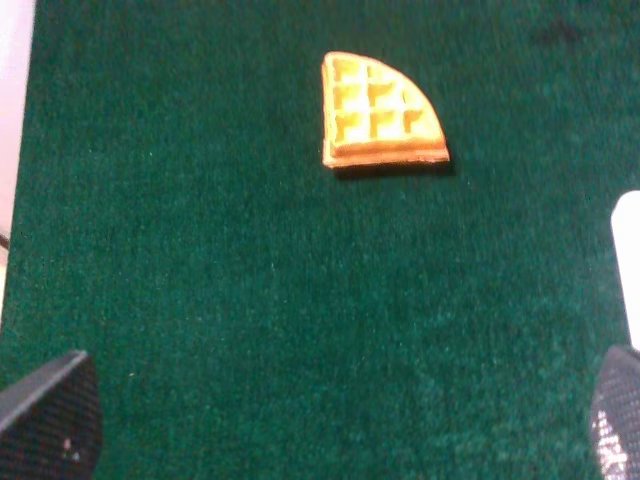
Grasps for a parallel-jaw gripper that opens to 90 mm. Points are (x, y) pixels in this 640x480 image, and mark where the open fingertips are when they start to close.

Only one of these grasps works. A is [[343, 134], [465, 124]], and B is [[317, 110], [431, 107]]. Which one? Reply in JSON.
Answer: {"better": "B", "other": "finger_hits_object"}

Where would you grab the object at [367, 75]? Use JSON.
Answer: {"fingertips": [[315, 117], [440, 121]]}

